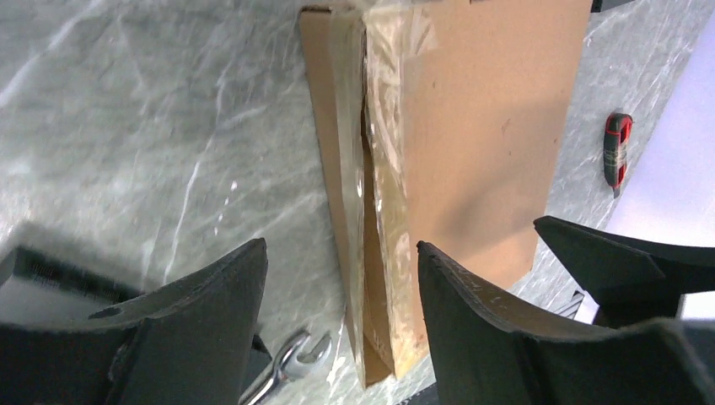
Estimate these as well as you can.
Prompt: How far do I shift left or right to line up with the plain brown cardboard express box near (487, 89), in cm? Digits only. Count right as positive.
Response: 8.0

